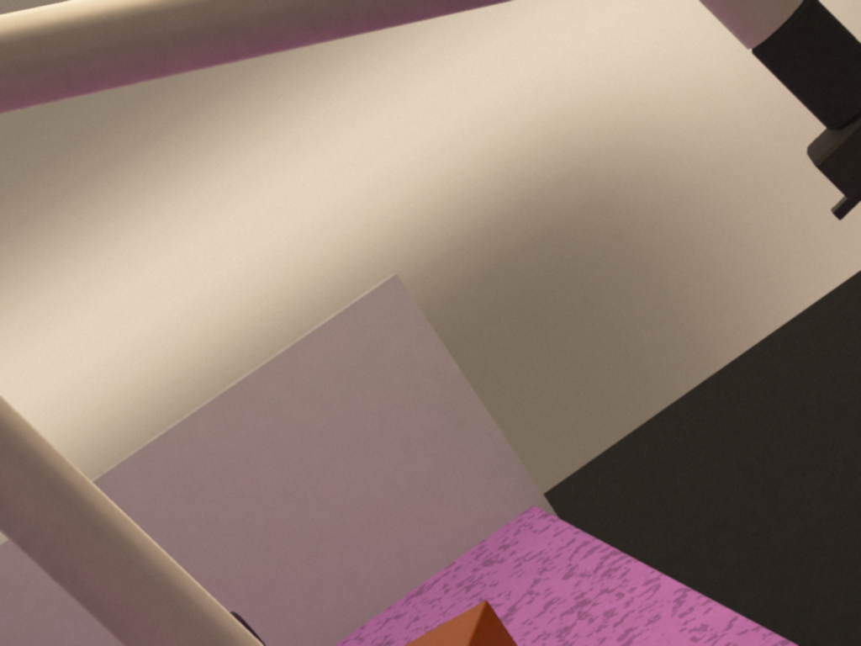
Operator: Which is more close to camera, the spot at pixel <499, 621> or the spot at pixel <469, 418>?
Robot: the spot at pixel <499, 621>
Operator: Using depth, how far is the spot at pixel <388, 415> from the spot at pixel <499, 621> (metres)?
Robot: approximately 0.5 m
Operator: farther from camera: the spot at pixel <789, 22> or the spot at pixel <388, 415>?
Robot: the spot at pixel <388, 415>
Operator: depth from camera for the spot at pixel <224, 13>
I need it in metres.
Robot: approximately 1.0 m
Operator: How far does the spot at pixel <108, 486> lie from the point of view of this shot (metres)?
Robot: approximately 1.8 m
